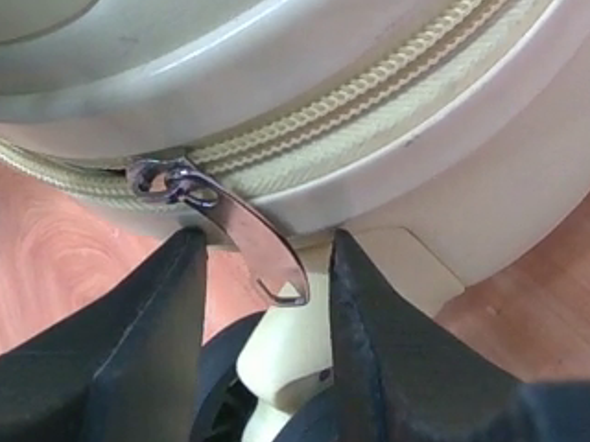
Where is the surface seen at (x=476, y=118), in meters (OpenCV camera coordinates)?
(0.031, -0.017, 0.132)

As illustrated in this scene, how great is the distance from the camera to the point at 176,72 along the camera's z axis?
117 millimetres

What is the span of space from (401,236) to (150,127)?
0.059 m

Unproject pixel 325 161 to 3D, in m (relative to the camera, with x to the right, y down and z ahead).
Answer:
(0.005, -0.010, 0.132)

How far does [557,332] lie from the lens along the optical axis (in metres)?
0.221

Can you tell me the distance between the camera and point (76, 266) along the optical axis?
0.343m

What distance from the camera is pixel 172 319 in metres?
0.111

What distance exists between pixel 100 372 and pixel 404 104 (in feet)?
0.224

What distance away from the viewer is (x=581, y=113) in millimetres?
166

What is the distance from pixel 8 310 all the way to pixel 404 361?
0.304m

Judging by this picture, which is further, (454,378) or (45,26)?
(45,26)

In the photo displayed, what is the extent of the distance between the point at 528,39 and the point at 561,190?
70 millimetres

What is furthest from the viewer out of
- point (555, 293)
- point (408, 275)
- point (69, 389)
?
point (555, 293)

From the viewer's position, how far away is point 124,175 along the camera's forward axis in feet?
0.461

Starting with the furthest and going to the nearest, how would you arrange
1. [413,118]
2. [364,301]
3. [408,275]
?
[408,275] → [413,118] → [364,301]

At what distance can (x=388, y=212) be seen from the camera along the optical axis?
0.152 metres

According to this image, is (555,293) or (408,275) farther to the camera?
(555,293)

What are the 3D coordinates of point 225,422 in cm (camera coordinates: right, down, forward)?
(-1.7, 4.8, 19.7)

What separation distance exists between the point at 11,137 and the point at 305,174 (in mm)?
51

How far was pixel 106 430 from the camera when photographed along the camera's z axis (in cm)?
7.5

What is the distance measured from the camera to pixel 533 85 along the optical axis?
5.30 inches

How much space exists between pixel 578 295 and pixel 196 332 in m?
0.129
